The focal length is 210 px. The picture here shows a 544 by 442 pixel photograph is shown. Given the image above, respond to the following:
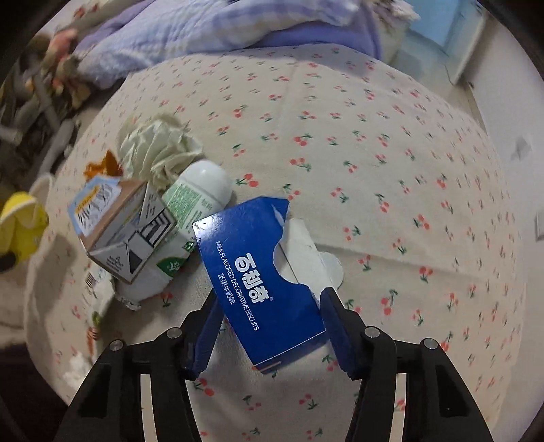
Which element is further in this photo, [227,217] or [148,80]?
[148,80]

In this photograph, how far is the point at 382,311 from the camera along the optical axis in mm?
127

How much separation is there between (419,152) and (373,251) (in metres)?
0.13

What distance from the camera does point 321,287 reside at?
11.8 cm

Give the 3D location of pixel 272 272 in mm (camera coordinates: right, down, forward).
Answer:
(-1, 18, 113)

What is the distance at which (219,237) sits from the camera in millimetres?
117

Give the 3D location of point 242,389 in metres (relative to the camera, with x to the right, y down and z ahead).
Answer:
(-0.020, 0.099, 0.112)

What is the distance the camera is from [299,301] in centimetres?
11.0

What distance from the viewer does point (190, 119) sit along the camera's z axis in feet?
0.61

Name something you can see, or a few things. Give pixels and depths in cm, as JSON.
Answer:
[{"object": "small milk carton", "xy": [119, 231], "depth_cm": 8.3}, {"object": "blue biscuit box", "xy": [258, 275], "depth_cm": 11.2}, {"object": "white bottle", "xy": [201, 190], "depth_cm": 12.5}]

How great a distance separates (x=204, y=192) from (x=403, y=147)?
0.630 ft

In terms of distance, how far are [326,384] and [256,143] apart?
19.4 centimetres

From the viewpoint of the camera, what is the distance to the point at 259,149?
0.17 meters

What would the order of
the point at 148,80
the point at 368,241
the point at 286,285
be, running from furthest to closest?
the point at 148,80, the point at 368,241, the point at 286,285

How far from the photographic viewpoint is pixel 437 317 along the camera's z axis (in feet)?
0.40

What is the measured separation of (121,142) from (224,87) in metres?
0.14

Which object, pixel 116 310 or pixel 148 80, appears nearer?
pixel 116 310

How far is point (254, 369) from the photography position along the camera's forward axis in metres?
0.12
